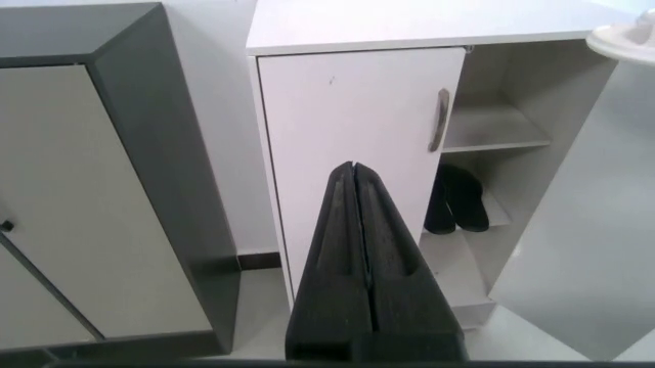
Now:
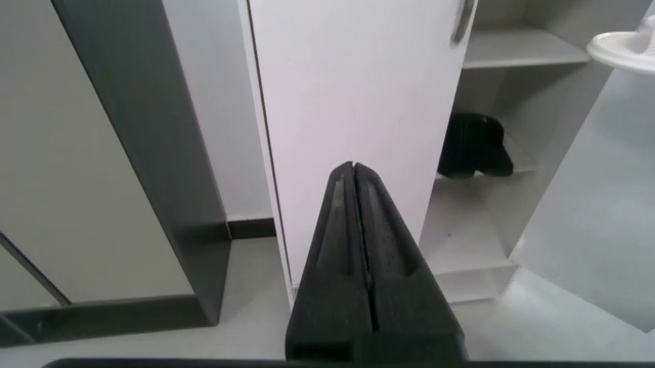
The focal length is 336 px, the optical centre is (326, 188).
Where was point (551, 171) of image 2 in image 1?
[522, 229]
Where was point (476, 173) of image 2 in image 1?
[457, 228]
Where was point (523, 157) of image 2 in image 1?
[499, 213]
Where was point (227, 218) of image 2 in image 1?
[237, 252]
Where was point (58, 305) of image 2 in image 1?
[94, 339]
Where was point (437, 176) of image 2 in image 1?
[423, 230]
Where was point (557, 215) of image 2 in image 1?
[527, 265]
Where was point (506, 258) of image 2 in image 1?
[485, 296]
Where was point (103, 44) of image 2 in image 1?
[149, 147]
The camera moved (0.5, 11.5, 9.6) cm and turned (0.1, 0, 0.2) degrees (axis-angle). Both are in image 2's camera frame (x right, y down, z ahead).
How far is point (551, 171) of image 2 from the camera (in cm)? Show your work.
In image 1: (522, 229)
Lens distortion: small
Without the rotation = (522, 229) rotated by (-0.1, 0, -0.2) degrees = (522, 229)
Shift in y = 229 - 171 = 58 px
Pixels from centre = 229 - 188 = 41 px
Depth = (focal length * move down - pixels from centre * move ahead) / shift = (336 * 11.5 - 41 * 9.6) / 58 = (3864 - 393.6) / 58 = 3470.4 / 58 = 59.8 cm
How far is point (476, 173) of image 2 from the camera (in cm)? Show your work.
In image 1: (457, 228)
Lens distortion: small
Without the rotation = (457, 228) rotated by (-0.1, 0, -0.2) degrees = (457, 228)
Shift in y = 228 - 173 = 55 px
Pixels from centre = 228 - 188 = 40 px
Depth = (focal length * move down - pixels from centre * move ahead) / shift = (336 * 11.5 - 40 * 9.6) / 55 = (3864 - 384) / 55 = 3480 / 55 = 63.3 cm
